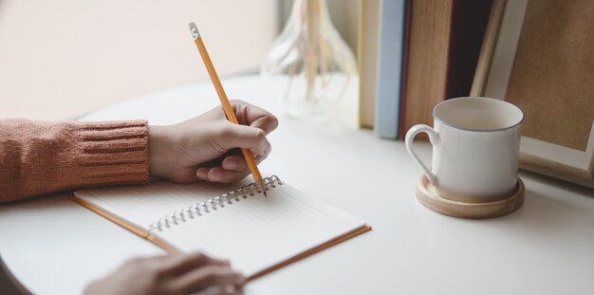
Quick one: is the ribbed sweater cuff under 47 mm wide? no
What's the span of the wooden coaster along its longest direction? Along its longest axis, the wooden coaster measures 96 mm.
Is the white ceramic mug more than 50 mm in width? yes
Whats the length of the notebook page @ x=261, y=230 Taking its longest dimension, the notebook page @ x=261, y=230 measures about 184 mm.
